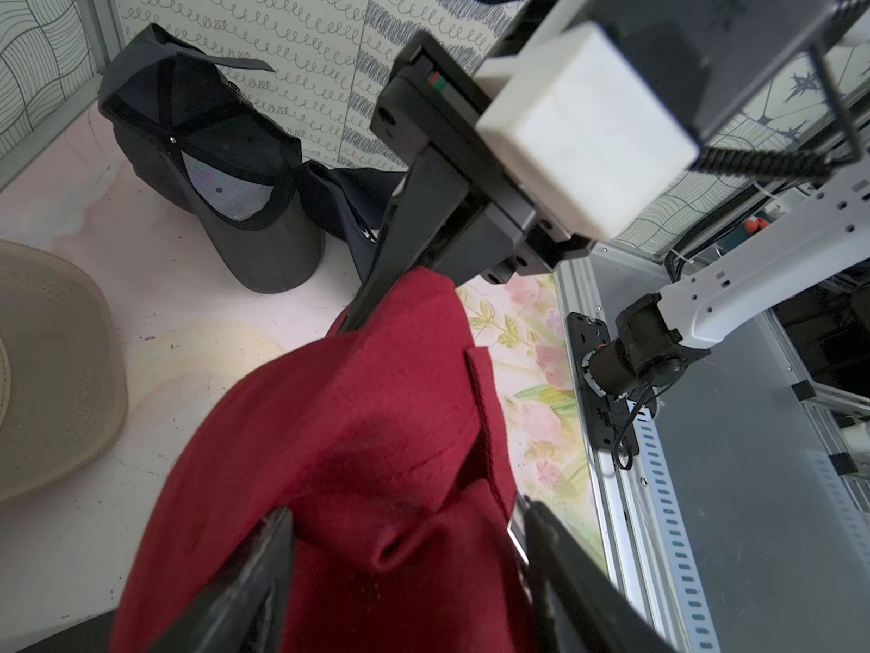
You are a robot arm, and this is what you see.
[request] what's the forward distance to the beige cap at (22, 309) from the fingertips along the tool axis
No need to be exact.
[reply] 20 centimeters
[request] Work out how far left or right the beige cap is from the claw. No need to be exact.
[reply] 30 centimeters to the left
